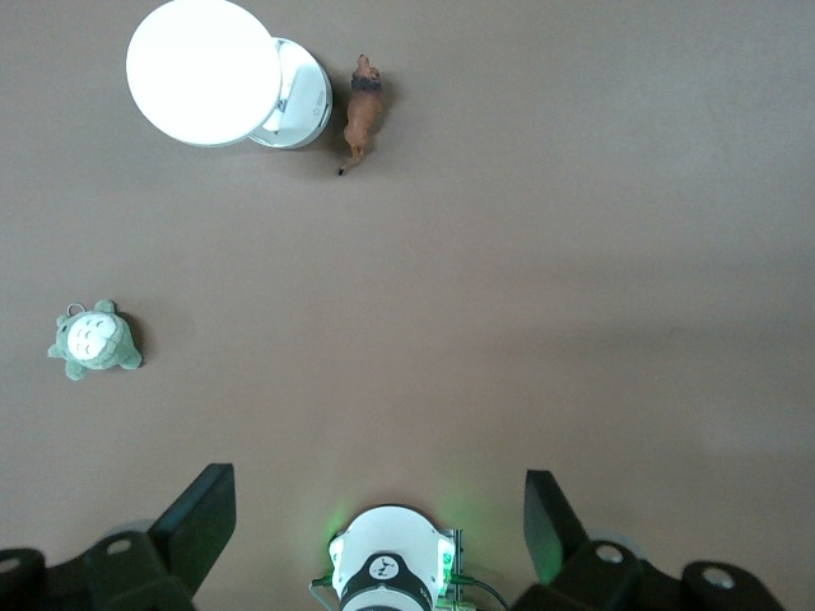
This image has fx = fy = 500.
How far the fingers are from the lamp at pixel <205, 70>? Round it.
~0.36 m.

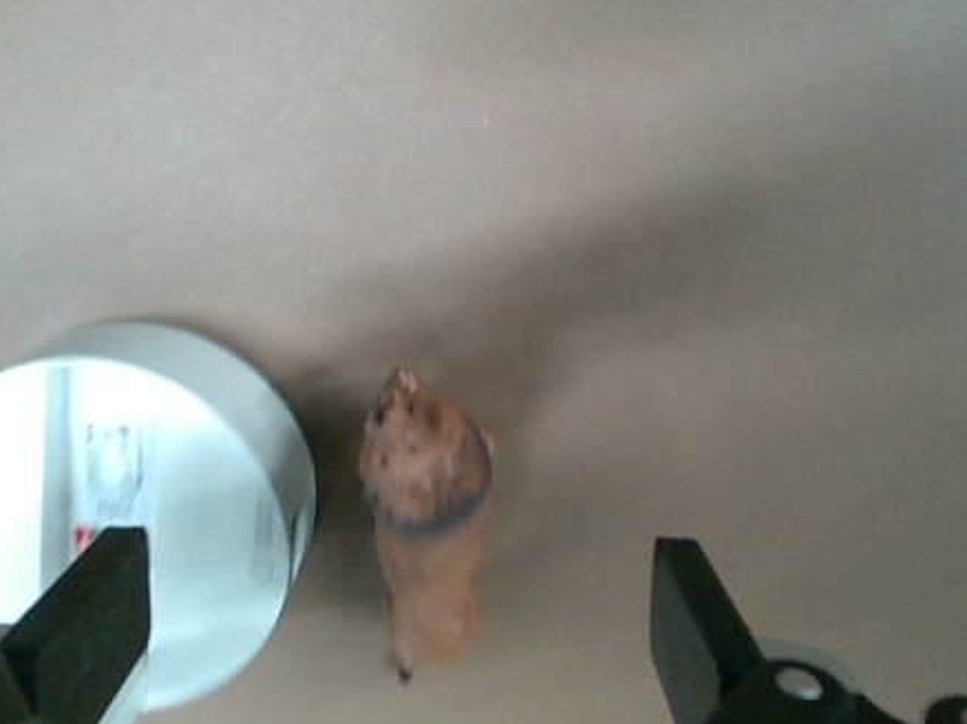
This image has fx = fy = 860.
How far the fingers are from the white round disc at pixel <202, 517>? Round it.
~0.11 m.

